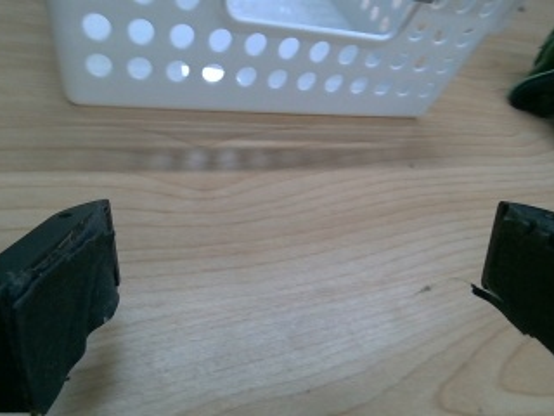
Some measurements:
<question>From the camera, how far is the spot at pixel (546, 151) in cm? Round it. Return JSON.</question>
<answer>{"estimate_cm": 25}</answer>
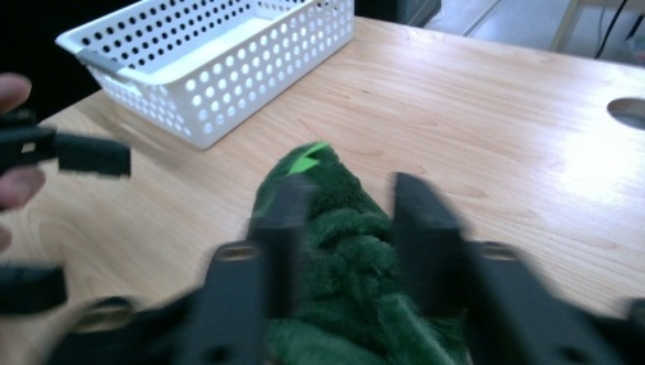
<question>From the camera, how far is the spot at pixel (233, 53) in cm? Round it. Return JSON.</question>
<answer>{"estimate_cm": 31}</answer>
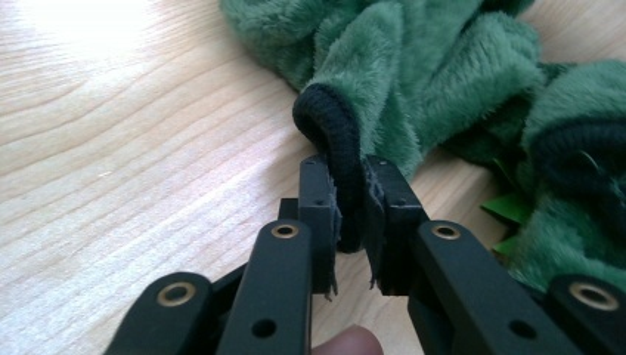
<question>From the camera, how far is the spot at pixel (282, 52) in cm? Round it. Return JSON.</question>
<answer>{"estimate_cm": 12}</answer>
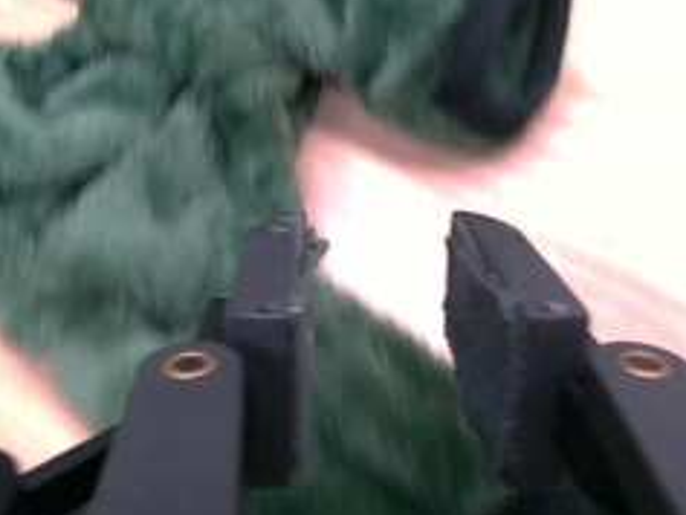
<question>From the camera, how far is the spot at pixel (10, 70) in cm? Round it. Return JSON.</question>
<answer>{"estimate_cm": 16}</answer>
